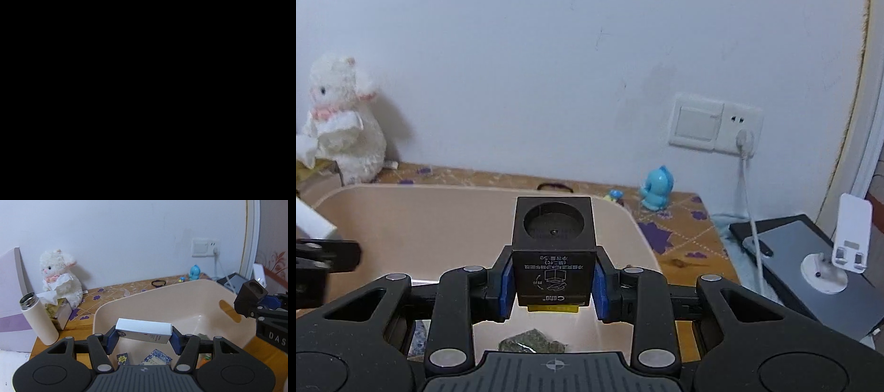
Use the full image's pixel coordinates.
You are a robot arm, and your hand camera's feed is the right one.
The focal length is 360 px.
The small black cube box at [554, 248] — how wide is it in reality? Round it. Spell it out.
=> three centimetres
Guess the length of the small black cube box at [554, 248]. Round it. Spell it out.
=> four centimetres
